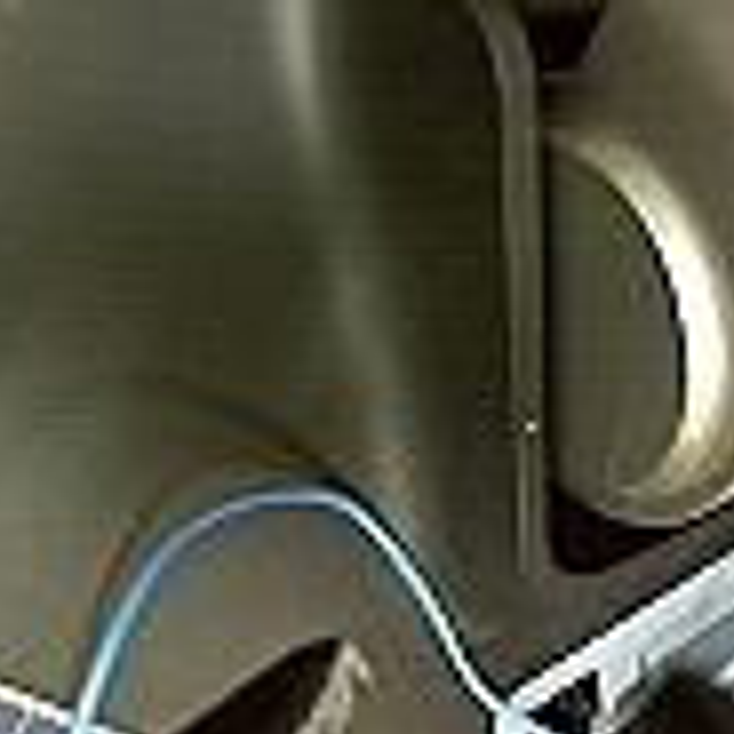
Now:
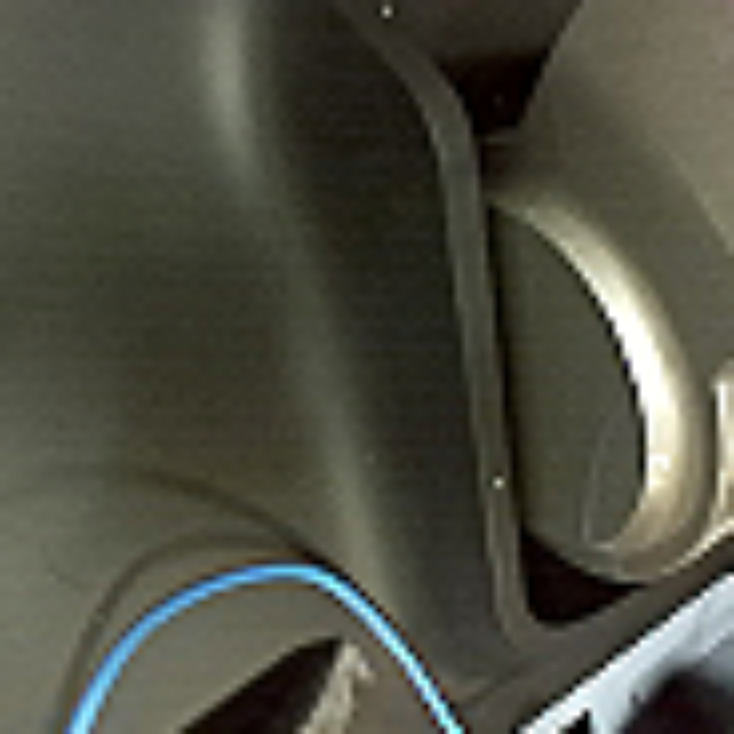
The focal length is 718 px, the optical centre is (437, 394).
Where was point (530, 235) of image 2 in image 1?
[586, 170]
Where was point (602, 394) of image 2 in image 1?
[645, 331]
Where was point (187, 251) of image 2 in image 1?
[242, 169]
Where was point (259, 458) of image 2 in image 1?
[297, 385]
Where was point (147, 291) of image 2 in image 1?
[201, 206]
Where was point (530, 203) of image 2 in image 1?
[586, 139]
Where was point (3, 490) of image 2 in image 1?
[52, 392]
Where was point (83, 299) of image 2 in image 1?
[139, 208]
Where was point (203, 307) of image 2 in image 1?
[253, 227]
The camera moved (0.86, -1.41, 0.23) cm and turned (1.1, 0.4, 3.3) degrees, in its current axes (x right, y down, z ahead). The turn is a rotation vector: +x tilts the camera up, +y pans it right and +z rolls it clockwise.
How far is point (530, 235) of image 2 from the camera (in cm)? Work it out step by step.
Same point in image 1: (586, 170)
Lens distortion: small
With the camera's turn undone = (586, 170) rotated by (-1.1, -0.4, -3.3) degrees = (567, 177)
Disparity in y = 177 - 235 = -58 px
Pixels from centre = 177 - 394 = -217 px
Depth = (focal length * move down - pixels from centre * move ahead) / disparity = (718 * (-1.41) - (-217) * 0.23) / (-58) = (-1012.38 - (-49.91)) / (-58) = -962.47 / (-58) = 16.6 cm
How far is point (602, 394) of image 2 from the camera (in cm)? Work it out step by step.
Same point in image 1: (645, 331)
Lens distortion: small
With the camera's turn undone = (645, 331) rotated by (-1.1, -0.4, -3.3) degrees = (636, 333)
Disparity in y = 333 - 394 = -61 px
Pixels from centre = 333 - 394 = -61 px
Depth = (focal length * move down - pixels from centre * move ahead) / disparity = (718 * (-1.41) - (-61) * 0.23) / (-61) = (-1012.38 - (-14.03)) / (-61) = -998.35 / (-61) = 16.4 cm
